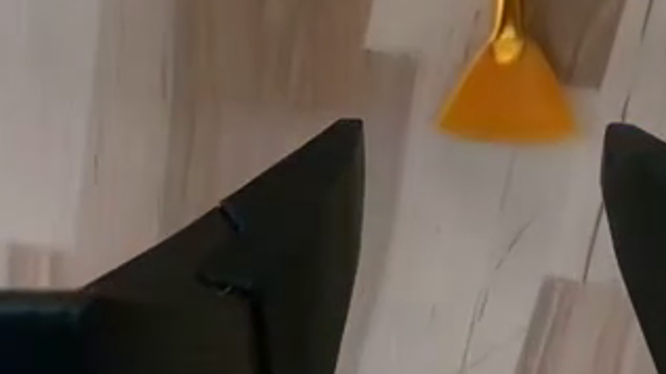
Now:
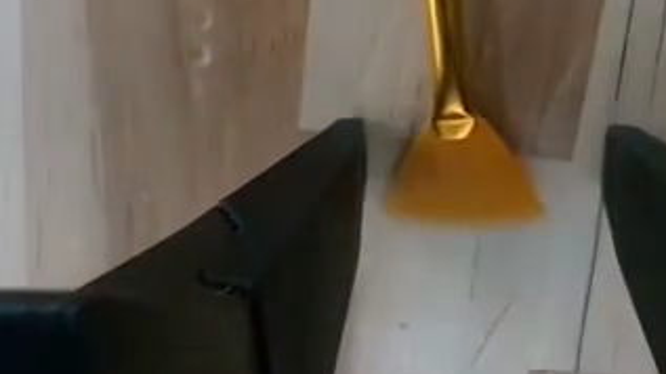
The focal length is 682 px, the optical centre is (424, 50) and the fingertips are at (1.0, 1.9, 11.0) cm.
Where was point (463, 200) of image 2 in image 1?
[503, 119]
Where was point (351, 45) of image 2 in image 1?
out of view
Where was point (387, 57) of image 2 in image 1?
out of view
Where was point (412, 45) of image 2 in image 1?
out of view
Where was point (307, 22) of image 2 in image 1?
out of view
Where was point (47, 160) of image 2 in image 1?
[119, 70]
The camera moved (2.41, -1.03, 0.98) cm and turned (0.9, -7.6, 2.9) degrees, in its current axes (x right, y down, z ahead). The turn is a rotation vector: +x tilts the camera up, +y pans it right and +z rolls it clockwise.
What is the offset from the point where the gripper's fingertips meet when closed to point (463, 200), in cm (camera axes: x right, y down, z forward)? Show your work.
Match in image 1: (503, 119)
Lens distortion: small
Without the rotation = (503, 119) rotated by (-0.9, 7.6, -2.9) degrees = (601, 125)
Parallax in x = 601 − 463 = 138 px
Pixels from centre = 601 − 424 = 177 px
Depth = (focal length × move right − pixels from centre × move ahead) ÷ parallax = (682 × 2.41 − 177 × 0.98) ÷ 138 = (1643.62 − 173.46) ÷ 138 = 1470.16 ÷ 138 = 10.7 cm
Right of the camera = (x − centre x) × depth ÷ focal length = (463 − 424) × 10.7 ÷ 682 = 0.6 cm
Down from the camera = (y − centre y) × depth ÷ focal length = (200 − 50) × 10.7 ÷ 682 = 2.4 cm
Offset = (right, down, depth) − fingertips = (0.6, 2.4, 10.7) − (1.0, 1.9, 11.0) = (-0.4, 0.5, -0.3) cm
Is that point where the fingertips would close? yes
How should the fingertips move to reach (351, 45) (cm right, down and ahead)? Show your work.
Match in image 1: out of view, so can't triangulate
Depth ≈ 9.9 cm
Right of the camera = (x − centre x) × depth ÷ focal length = (351 − 424) × 9.9 ÷ 682 = -1.1 cm
Down from the camera = (y − centre y) × depth ÷ focal length = (45 − 50) × 9.9 ÷ 682 = -0.1 cm
Offset = (right, down, depth) − fingertips = (-1.1, -0.1, 9.9) − (1.0, 1.9, 11.0) = (-2.1, -2.0, -1.1) cm
Is that point where the fingertips would close? no
